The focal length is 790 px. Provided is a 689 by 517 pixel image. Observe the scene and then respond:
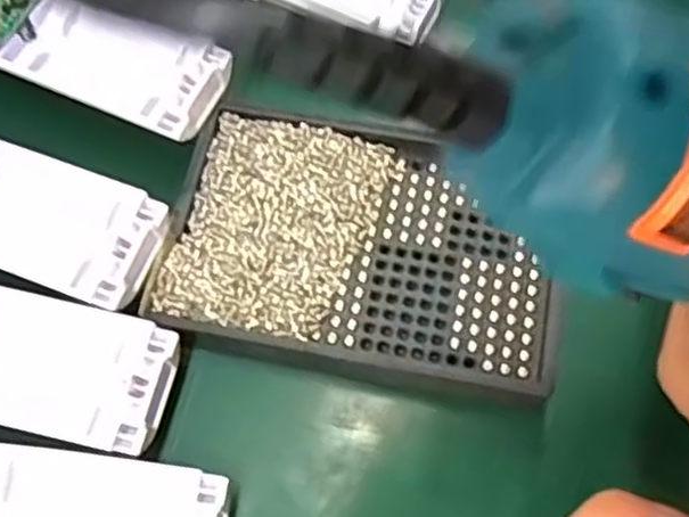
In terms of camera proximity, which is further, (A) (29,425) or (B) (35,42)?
(B) (35,42)

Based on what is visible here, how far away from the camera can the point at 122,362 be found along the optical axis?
257 mm

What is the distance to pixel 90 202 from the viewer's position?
0.28 metres

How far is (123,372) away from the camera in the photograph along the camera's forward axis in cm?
25.6

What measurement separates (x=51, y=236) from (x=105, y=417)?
68 millimetres

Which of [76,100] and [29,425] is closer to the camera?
[29,425]

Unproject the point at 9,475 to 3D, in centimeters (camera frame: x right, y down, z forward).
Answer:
(-10.6, 6.9, 25.2)

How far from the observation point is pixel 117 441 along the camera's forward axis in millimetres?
247

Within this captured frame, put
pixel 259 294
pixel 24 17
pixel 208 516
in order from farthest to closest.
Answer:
1. pixel 24 17
2. pixel 259 294
3. pixel 208 516

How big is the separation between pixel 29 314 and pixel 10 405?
0.03 meters

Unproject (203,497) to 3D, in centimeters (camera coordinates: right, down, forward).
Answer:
(-4.3, 7.2, 24.0)

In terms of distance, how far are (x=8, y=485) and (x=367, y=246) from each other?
0.14 metres

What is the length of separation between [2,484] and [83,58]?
6.02 inches

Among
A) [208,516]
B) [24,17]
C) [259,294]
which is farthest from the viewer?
[24,17]

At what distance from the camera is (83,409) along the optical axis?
25.0 centimetres

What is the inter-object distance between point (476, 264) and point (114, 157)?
0.434 ft

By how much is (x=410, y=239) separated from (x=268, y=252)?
0.05 m

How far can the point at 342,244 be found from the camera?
28.0cm

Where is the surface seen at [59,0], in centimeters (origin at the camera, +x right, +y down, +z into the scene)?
(-11.0, -10.0, 30.7)

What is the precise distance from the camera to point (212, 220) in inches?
10.96

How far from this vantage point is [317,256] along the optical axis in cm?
27.7

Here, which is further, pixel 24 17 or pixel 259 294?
pixel 24 17

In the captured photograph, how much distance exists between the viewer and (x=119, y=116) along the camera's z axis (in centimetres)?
28.3
